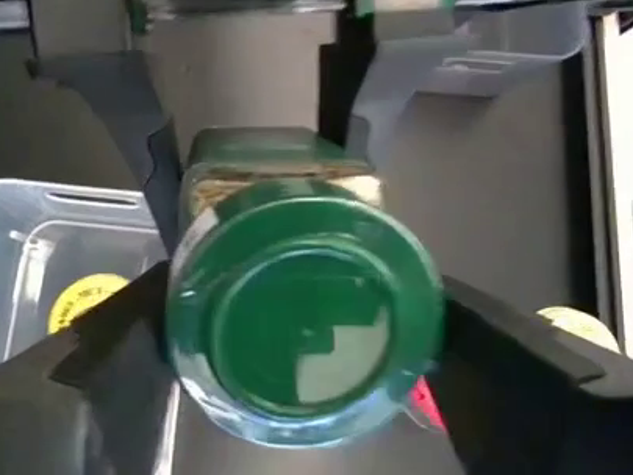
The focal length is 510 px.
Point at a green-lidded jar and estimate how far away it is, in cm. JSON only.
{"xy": [307, 310], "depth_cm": 7.9}
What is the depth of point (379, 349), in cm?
8.1
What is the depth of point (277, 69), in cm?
41.5
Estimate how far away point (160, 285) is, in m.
0.09
